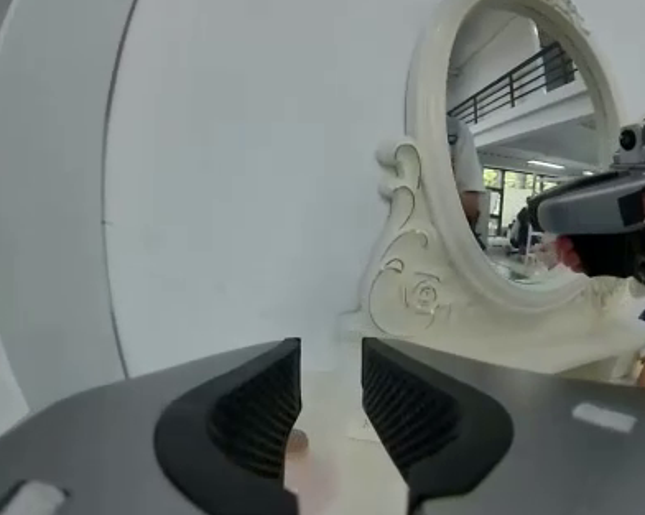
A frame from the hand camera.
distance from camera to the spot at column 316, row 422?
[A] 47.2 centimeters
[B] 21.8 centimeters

A

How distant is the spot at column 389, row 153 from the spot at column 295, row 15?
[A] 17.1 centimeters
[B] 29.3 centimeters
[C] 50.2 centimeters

B

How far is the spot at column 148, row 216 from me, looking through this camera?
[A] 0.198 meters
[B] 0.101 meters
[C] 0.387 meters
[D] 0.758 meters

C

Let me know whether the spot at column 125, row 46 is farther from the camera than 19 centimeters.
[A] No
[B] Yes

B

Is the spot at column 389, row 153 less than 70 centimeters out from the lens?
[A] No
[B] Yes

B

